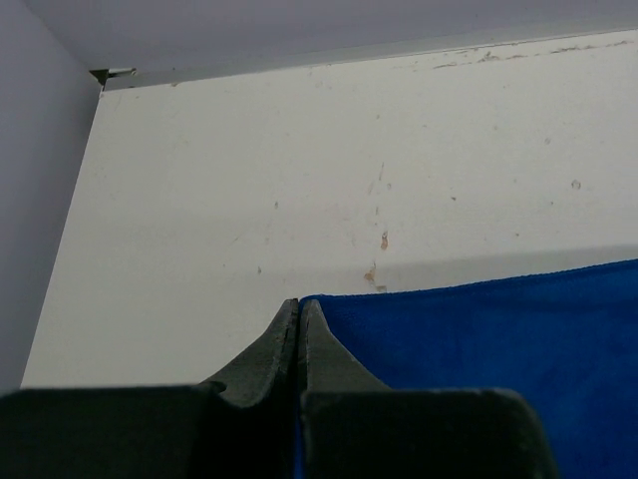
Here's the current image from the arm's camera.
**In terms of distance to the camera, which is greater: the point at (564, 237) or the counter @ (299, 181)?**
Looks like the counter @ (299, 181).

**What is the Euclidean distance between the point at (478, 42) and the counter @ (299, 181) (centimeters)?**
Roughly 23.0 cm.

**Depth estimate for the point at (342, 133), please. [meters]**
0.369 m, roughly.

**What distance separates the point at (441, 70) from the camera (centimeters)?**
About 37.8 cm.

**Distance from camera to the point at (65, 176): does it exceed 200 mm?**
yep

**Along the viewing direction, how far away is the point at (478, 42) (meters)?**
About 0.385 m from the camera.

